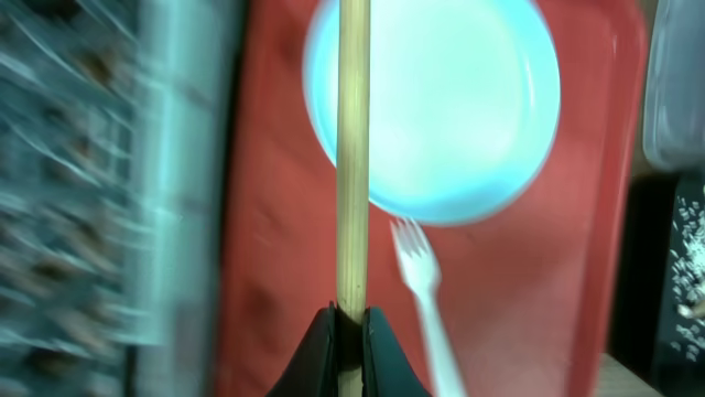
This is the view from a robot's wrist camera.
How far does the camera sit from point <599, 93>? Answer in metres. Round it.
0.29
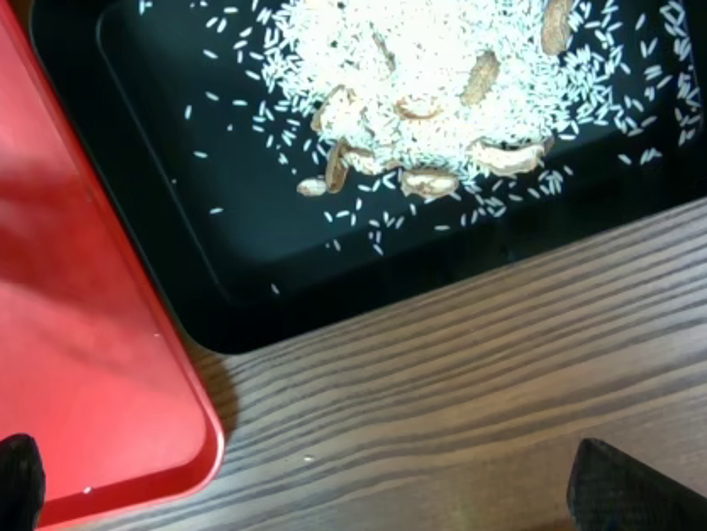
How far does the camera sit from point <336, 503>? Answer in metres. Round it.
0.35
